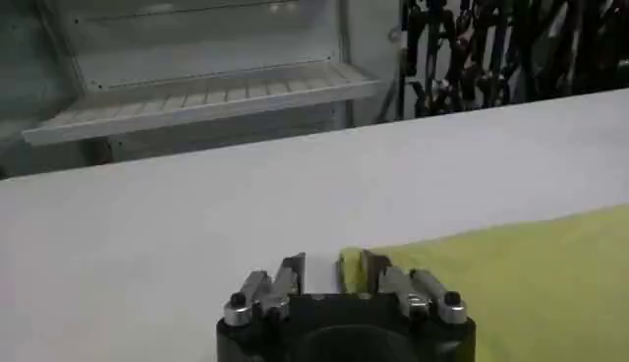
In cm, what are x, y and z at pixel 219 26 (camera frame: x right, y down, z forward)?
(-31.5, -52.2, 105.9)

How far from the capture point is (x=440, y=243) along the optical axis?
0.793ft

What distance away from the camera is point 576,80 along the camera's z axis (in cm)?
109.4

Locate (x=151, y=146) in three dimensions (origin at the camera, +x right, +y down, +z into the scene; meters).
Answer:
(-0.588, -0.140, 1.160)

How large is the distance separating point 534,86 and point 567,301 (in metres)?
1.30

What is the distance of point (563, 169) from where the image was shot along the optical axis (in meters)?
0.32

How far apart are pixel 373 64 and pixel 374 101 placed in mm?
240

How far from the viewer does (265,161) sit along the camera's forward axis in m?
0.38

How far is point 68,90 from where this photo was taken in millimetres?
1025

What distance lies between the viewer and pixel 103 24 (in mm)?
994

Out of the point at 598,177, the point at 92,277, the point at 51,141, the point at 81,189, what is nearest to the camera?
the point at 92,277

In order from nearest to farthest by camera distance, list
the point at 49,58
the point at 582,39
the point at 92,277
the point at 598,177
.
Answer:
1. the point at 92,277
2. the point at 598,177
3. the point at 49,58
4. the point at 582,39

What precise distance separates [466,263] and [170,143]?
1.15 metres

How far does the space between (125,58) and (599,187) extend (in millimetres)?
1229

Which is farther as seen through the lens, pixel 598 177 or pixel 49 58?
pixel 49 58

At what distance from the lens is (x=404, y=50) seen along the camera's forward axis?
763 millimetres

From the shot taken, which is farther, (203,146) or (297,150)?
(203,146)

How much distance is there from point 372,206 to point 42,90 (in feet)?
3.54

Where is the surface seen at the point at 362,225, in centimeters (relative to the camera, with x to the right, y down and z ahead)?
(3.9, 3.4, 27.0)

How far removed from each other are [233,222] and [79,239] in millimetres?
136

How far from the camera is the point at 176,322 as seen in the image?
20.1 centimetres

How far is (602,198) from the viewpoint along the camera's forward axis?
0.897 feet
